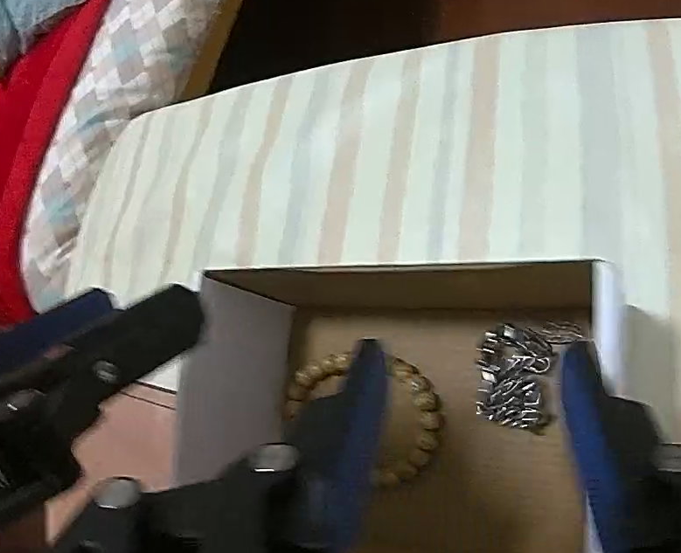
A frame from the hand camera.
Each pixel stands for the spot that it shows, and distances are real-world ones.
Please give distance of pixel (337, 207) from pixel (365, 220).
2.2 cm.
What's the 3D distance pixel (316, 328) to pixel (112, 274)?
21.9 cm.
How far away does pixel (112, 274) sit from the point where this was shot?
41.4 cm.
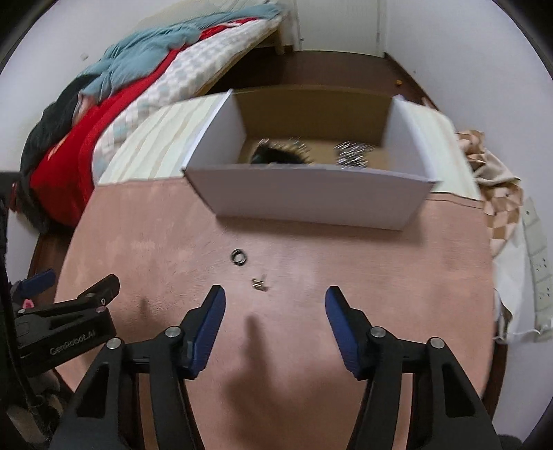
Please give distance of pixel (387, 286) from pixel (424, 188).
8.1 cm.
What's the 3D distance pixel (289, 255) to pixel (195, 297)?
8.8 cm.
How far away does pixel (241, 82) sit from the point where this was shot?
126.5 cm.
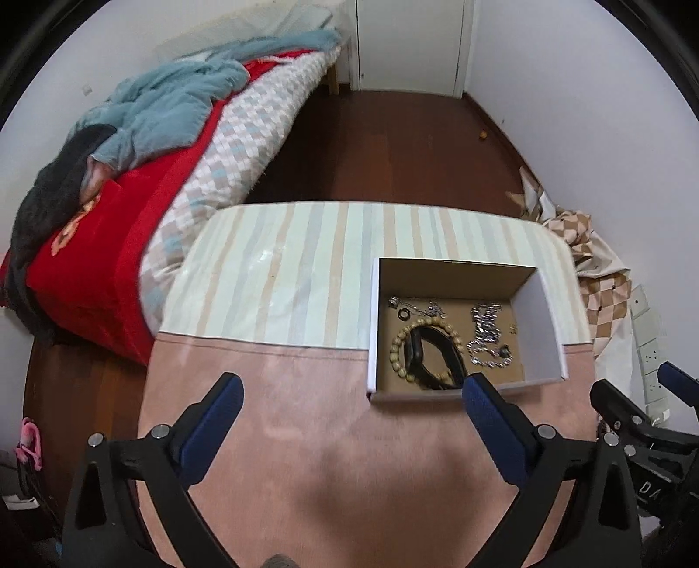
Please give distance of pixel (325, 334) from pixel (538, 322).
22.7 cm.
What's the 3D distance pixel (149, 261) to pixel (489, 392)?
41.5 cm.
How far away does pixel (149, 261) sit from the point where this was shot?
30.3 cm.
